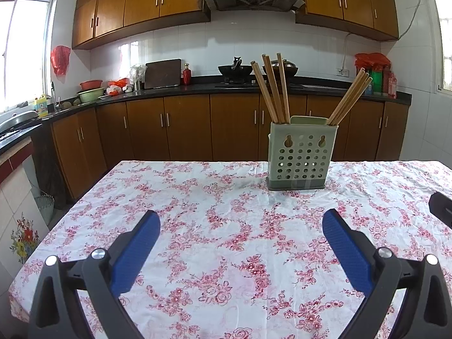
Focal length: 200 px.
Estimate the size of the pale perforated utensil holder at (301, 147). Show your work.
Actual span ≈ 15.7 cm
Edge pixels: (300, 189), (304, 116)
Apparent span = √((304 - 300)² + (189 - 116)²) = 73 px
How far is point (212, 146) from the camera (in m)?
1.611
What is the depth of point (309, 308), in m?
0.166
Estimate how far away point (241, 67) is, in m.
1.498
